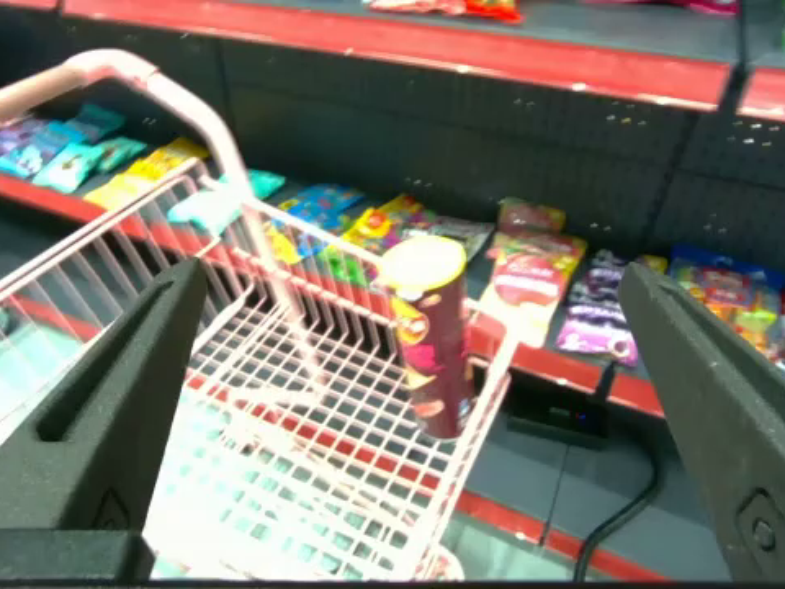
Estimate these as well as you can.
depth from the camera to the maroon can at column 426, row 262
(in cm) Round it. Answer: 44 centimetres
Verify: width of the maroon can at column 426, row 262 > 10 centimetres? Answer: No
